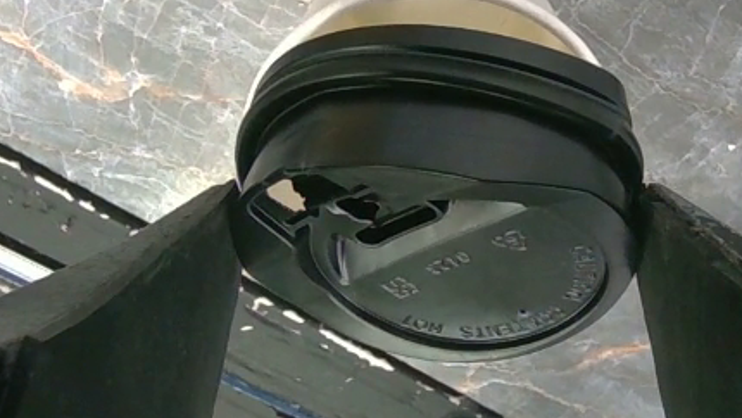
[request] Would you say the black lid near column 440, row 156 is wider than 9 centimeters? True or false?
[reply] false
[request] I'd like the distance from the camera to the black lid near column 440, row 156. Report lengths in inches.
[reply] 4.8 inches
